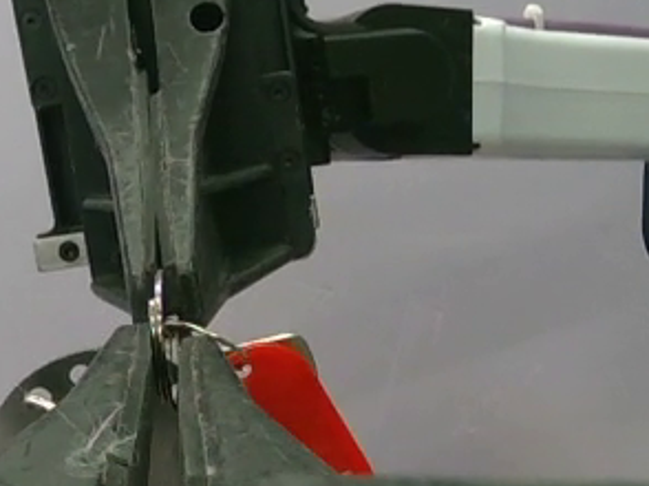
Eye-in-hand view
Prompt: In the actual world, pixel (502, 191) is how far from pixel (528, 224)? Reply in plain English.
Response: distance from pixel (502, 191) to pixel (528, 224) is roughly 3.6cm

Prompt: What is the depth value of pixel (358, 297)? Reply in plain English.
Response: In camera coordinates, pixel (358, 297) has a depth of 77.2cm.

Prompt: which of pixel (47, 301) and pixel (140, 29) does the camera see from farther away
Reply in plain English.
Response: When pixel (47, 301) and pixel (140, 29) are compared by camera distance, the farther is pixel (47, 301).

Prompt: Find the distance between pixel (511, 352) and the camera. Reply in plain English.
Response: The depth of pixel (511, 352) is 78.4cm.

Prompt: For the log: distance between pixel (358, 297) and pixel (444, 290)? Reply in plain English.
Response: A straight line from pixel (358, 297) to pixel (444, 290) would be 7.3cm long.

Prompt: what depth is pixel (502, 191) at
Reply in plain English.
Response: The depth of pixel (502, 191) is 74.4cm.

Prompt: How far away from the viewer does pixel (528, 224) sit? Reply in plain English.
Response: The distance from the camera to pixel (528, 224) comes out to 75.2cm.

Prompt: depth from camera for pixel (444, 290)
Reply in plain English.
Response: Measured from the camera, pixel (444, 290) is 76.9cm away.

